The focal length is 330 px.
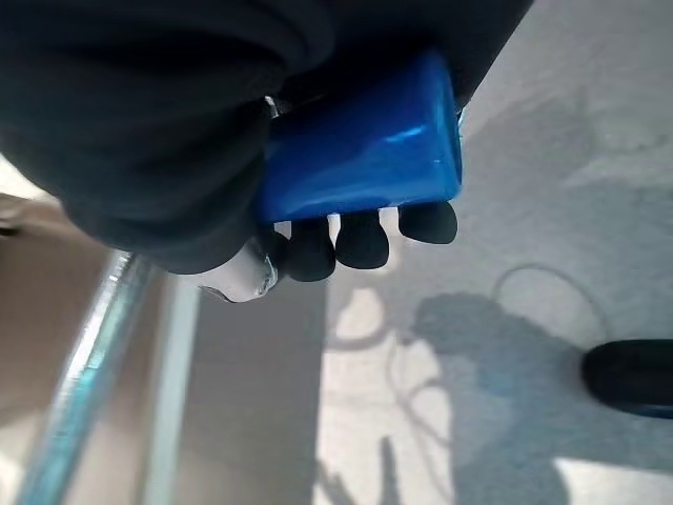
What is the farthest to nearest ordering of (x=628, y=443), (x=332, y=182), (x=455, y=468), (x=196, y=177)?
(x=455, y=468)
(x=628, y=443)
(x=332, y=182)
(x=196, y=177)

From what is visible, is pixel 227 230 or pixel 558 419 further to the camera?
pixel 558 419

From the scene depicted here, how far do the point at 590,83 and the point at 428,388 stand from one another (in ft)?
1.38

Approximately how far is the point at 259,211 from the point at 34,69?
6.2cm

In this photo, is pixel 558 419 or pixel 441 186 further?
pixel 558 419

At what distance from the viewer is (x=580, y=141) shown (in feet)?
1.29

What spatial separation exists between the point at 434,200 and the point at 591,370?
38.4 cm

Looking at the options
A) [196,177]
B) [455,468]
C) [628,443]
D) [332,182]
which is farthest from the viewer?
[455,468]

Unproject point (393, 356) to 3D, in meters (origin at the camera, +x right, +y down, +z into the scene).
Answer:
(0.088, 0.104, 0.400)

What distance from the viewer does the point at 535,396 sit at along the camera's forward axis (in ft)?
1.23

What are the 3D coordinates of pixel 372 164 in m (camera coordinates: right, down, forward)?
(0.013, -0.025, 0.080)

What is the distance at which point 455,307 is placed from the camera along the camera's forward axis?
42.6 cm

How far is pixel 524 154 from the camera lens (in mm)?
421

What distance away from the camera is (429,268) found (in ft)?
1.44

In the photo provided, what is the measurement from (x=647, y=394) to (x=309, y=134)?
40.4cm

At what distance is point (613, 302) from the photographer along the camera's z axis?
1.155ft

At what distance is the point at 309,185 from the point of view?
89mm

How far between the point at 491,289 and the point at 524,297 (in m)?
0.04

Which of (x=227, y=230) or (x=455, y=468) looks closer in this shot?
(x=227, y=230)

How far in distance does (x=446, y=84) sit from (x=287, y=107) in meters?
0.05

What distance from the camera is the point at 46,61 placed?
41 mm

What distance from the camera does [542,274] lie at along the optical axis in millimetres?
389

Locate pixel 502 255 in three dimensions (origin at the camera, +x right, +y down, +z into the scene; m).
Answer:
(0.223, -0.017, 0.412)
